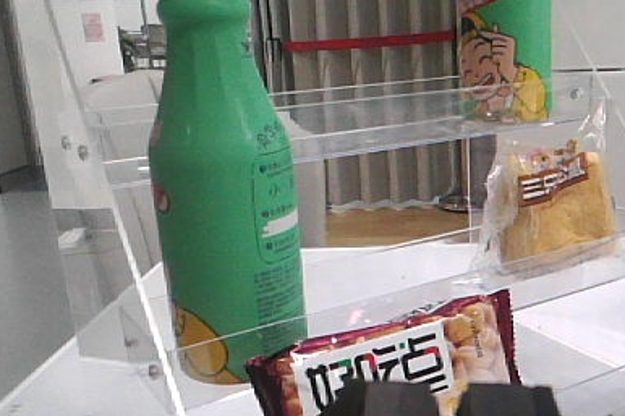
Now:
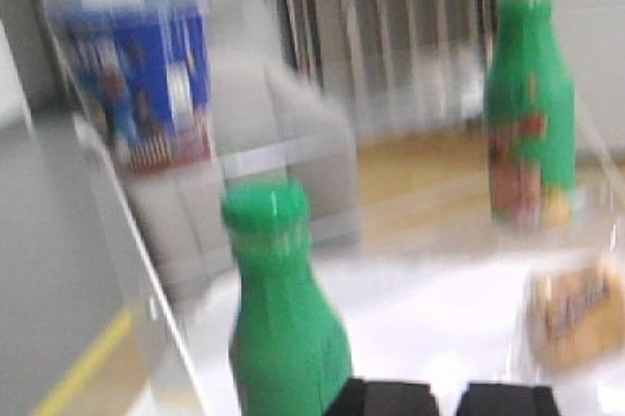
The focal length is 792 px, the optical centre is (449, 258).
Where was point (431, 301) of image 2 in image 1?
[394, 269]
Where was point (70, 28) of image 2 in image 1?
out of view
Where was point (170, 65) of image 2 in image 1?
out of view
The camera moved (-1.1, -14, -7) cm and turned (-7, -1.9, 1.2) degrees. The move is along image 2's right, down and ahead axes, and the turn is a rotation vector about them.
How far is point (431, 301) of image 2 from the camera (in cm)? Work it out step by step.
Same point in image 1: (394, 269)
Lens distortion: small
Without the rotation = (394, 269) rotated by (7, 1.9, -1.2) degrees = (419, 173)
Disparity in y = 173 - 301 = -128 px
Pixels from centre = 173 - 258 = -85 px
Depth = (focal length · move down - pixels from centre · move ahead) / disparity = (792 · (-14) - (-85) · (-7)) / (-128) = (-11088 - 595) / (-128) = -11683 / (-128) = 91.3 cm
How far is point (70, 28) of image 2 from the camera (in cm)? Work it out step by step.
Same point in image 1: out of view, so can't triangulate
Estimated depth ≈ 45.2 cm
